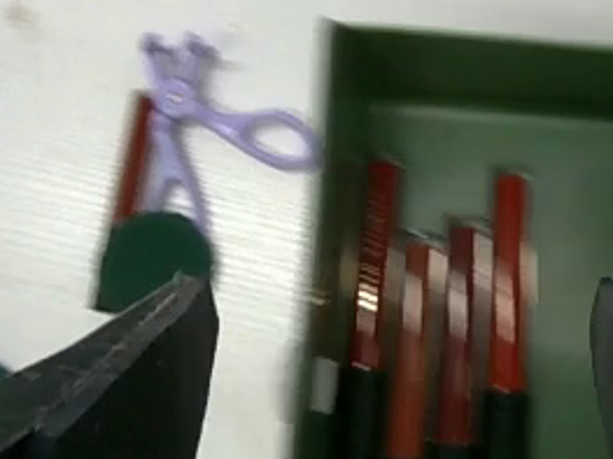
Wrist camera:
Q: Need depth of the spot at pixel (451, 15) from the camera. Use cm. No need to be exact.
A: 43 cm.
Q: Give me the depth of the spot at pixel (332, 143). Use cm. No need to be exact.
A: 24 cm.
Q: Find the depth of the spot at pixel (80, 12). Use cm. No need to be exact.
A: 45 cm.
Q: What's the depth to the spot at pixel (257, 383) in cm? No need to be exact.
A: 42 cm.
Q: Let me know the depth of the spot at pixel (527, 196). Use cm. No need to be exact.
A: 27 cm.
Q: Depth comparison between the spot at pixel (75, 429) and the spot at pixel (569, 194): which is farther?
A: The spot at pixel (569, 194).
